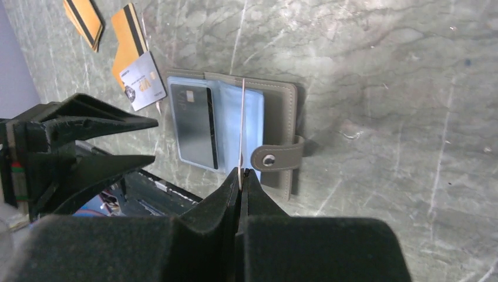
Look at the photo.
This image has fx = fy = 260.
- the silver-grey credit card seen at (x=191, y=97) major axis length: 8 cm
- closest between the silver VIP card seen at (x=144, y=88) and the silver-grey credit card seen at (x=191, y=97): the silver-grey credit card
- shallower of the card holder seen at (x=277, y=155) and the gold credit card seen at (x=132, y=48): the card holder
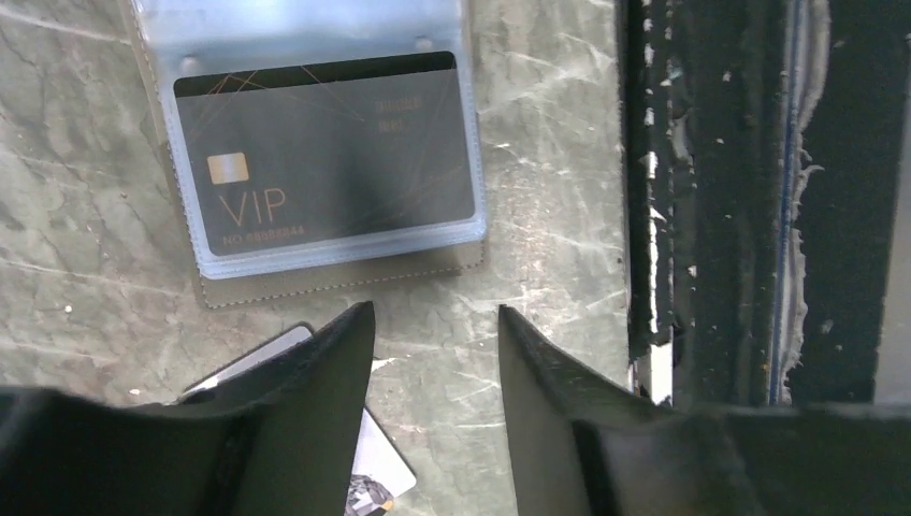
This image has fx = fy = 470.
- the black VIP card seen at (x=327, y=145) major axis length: 9 cm
